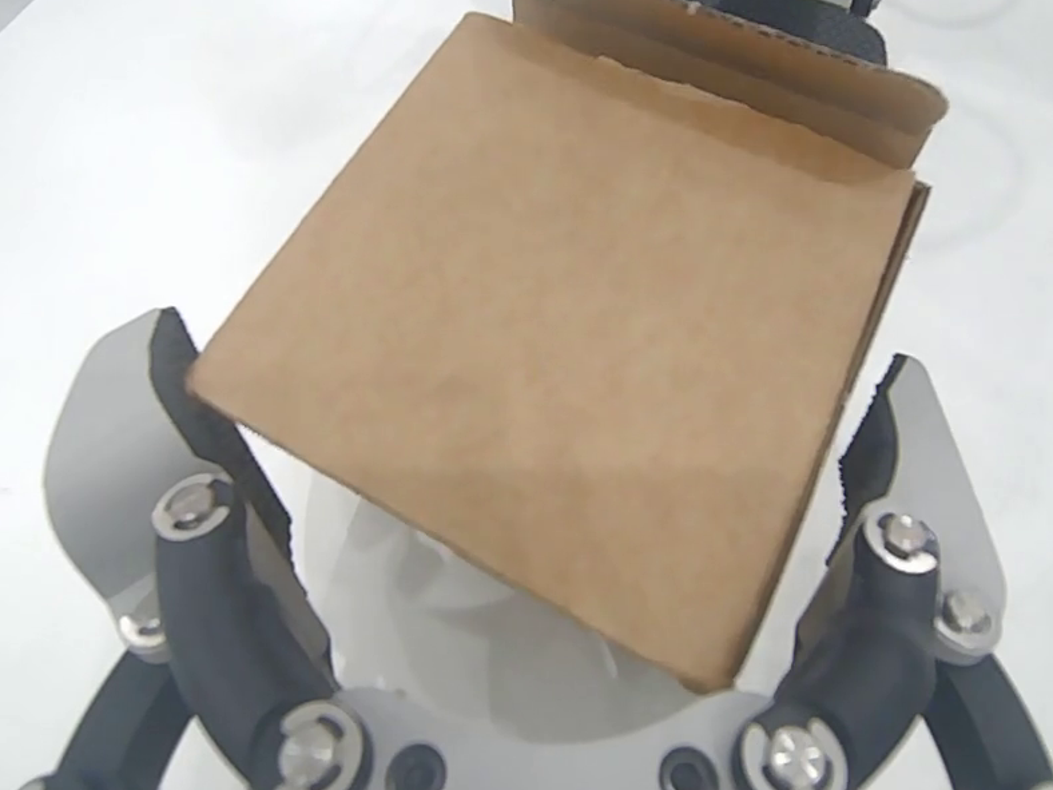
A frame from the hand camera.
> Hey, how wide's the cardboard at (576,314)?
0.086 m
